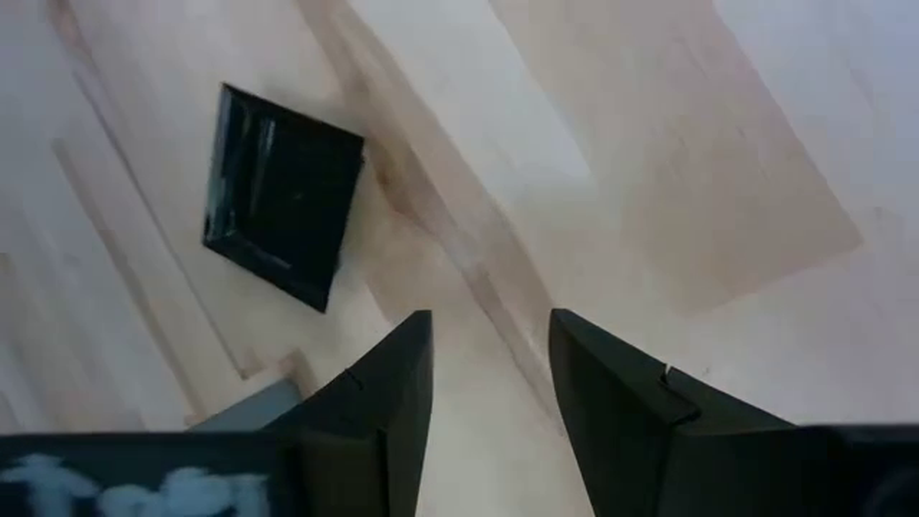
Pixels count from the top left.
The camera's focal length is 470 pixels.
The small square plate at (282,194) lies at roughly 17.6 cm from the camera.
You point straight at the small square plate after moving 7.7 cm left and 1.6 cm up.
